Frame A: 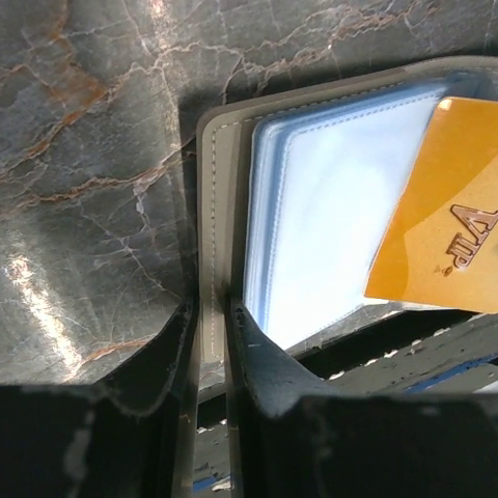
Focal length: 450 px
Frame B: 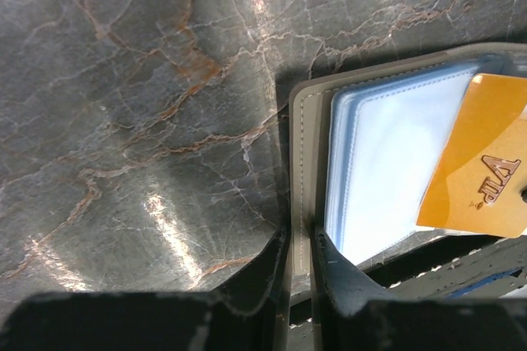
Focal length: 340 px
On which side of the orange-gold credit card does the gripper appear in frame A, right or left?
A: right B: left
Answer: B
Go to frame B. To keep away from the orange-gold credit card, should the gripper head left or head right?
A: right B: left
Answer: B
